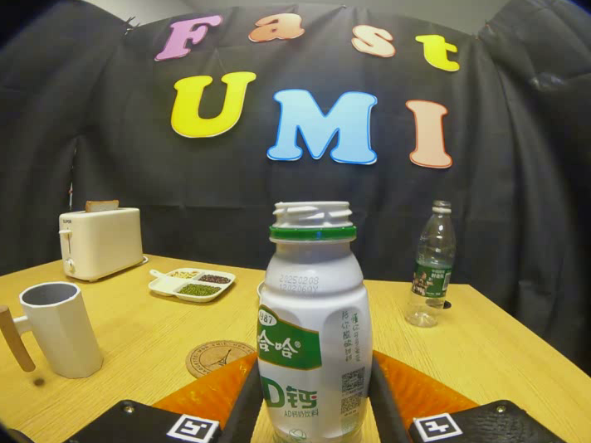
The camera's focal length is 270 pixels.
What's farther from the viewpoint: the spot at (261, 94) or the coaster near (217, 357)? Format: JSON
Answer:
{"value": "spot at (261, 94)"}
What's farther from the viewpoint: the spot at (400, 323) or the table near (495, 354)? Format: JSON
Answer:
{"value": "spot at (400, 323)"}
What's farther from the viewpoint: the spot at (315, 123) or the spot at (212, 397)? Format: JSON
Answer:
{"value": "spot at (315, 123)"}
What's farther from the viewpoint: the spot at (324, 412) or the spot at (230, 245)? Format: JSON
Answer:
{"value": "spot at (230, 245)"}
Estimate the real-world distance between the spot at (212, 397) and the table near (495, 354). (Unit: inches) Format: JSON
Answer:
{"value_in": 14.4}
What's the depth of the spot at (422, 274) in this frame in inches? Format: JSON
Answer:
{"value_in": 14.7}
